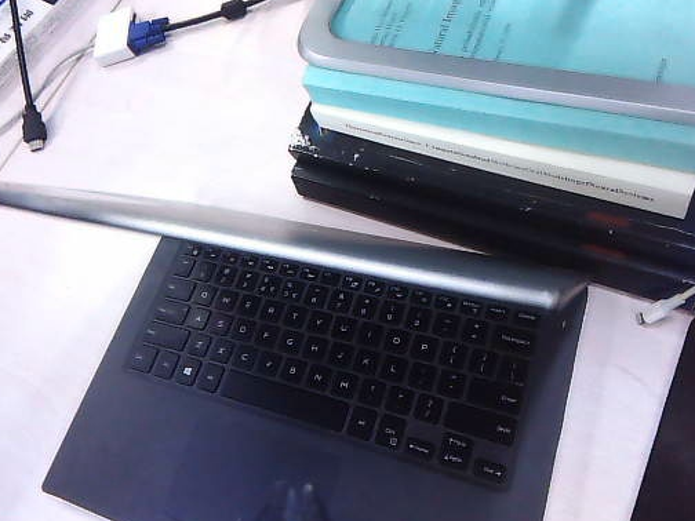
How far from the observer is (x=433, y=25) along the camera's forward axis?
403 millimetres

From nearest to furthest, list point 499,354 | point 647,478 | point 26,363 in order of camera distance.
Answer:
point 647,478 → point 499,354 → point 26,363

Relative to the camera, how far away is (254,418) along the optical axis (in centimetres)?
41.4

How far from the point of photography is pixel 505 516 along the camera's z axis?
34.7 centimetres

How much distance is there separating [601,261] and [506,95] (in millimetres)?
116

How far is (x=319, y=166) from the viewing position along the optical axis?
1.526ft

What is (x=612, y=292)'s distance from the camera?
39.4 centimetres

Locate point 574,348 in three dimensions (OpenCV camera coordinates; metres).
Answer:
(0.136, 0.052, 0.374)

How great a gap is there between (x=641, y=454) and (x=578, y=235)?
0.427 ft

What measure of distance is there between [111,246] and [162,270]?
74 millimetres

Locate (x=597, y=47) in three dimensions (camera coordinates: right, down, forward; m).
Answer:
(0.144, -0.123, 0.358)

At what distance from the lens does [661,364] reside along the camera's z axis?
1.208 ft

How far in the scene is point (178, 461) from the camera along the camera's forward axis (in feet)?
1.370

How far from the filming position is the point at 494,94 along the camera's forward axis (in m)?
0.367

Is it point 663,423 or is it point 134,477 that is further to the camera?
point 134,477

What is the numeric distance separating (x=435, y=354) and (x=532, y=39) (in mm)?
202

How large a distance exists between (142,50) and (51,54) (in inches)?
4.76

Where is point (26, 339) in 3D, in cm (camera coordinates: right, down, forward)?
(-25.8, 6.4, 51.4)

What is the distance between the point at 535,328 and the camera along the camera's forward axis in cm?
38.5

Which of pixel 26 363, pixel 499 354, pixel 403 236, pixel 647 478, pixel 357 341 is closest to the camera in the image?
pixel 647 478

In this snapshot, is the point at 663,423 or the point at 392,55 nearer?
the point at 663,423

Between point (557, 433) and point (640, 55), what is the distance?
218 mm

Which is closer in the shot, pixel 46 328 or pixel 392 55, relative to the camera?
pixel 392 55
